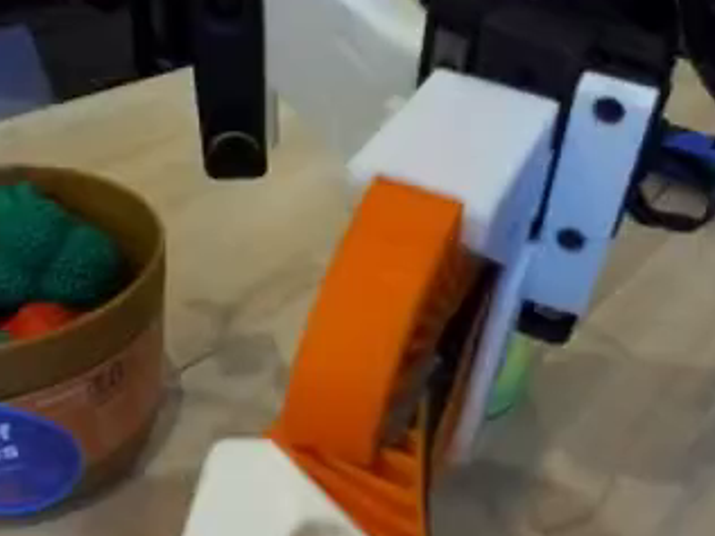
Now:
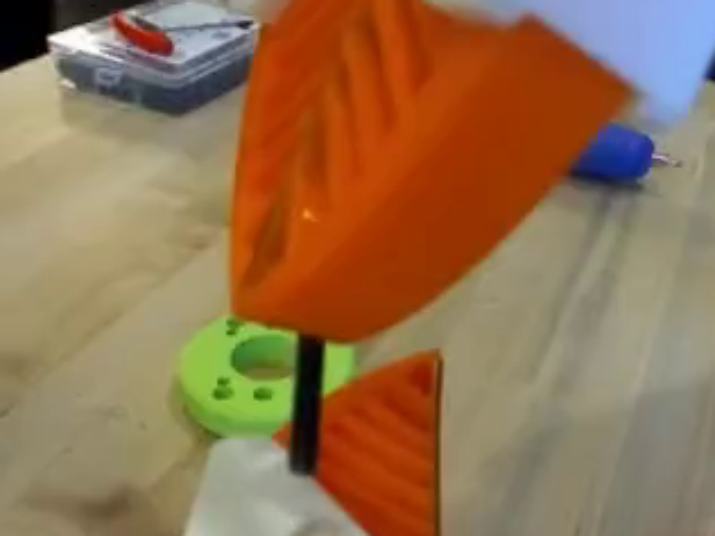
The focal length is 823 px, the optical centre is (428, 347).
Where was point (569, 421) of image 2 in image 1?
out of view
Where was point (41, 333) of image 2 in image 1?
[249, 289]
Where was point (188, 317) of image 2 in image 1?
hidden
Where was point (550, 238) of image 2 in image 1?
out of view
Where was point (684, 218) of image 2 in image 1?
out of view
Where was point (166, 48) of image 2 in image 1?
hidden
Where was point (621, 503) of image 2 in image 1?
out of view
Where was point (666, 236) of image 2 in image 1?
out of view
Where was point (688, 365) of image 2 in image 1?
out of view
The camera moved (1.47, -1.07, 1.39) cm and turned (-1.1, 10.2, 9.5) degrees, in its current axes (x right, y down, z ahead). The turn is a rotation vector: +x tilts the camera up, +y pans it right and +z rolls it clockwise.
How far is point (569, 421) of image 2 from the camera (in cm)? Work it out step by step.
In image 1: out of view, so can't triangulate
Estimated depth ~ 43.1 cm
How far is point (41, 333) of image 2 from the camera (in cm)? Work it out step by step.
In image 1: (249, 289)
Lens distortion: small
Corrected for the turn = (249, 289) rotated by (1.1, -10.2, -9.5) degrees = (79, 314)
Parallax in x = 79 - 41 = 38 px
Pixels from centre = 79 - 428 = -349 px
Depth = (focal length * move right - pixels from centre * move ahead) / parallax = (823 * 1.47 - (-349) * 1.39) / 38 = (1209.81 - (-485.11)) / 38 = 1694.92 / 38 = 44.6 cm
